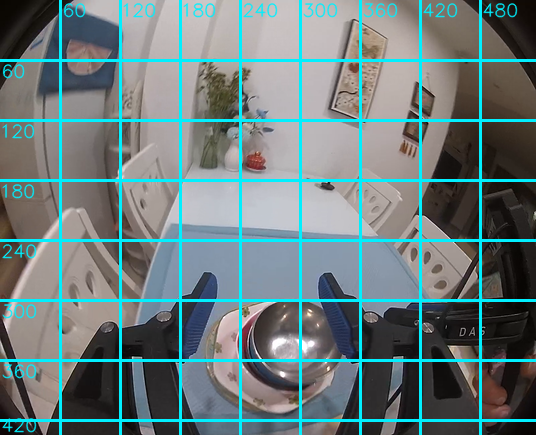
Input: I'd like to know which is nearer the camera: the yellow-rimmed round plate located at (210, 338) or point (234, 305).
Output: yellow-rimmed round plate located at (210, 338)
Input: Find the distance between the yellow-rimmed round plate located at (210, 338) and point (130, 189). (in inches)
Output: 17.3
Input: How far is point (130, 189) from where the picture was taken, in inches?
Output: 18.5
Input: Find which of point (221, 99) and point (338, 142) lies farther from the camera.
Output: point (338, 142)
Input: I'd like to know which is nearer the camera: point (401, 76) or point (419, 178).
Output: point (401, 76)
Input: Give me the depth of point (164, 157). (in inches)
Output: 32.0
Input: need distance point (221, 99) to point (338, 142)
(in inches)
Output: 28.2
